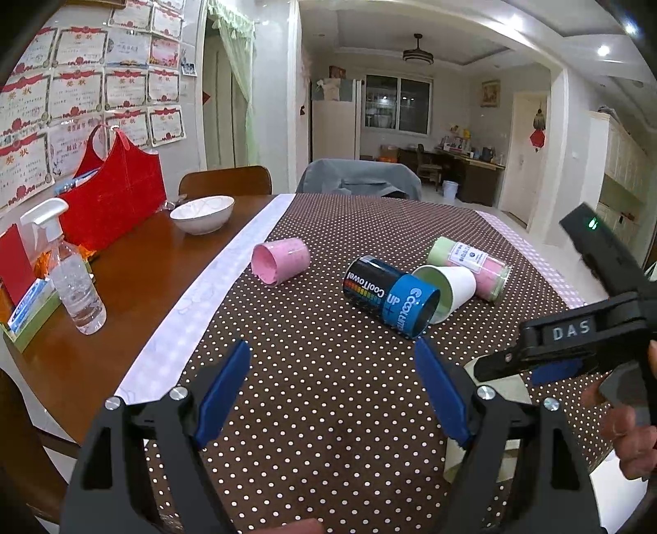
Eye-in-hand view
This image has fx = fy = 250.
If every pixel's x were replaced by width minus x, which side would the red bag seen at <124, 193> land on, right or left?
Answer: right
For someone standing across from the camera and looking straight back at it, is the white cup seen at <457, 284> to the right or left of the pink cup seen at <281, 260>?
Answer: left
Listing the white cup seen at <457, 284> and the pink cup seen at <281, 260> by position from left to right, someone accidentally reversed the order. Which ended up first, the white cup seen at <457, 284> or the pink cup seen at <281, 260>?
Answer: the white cup
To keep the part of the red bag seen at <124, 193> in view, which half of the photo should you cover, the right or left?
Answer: right
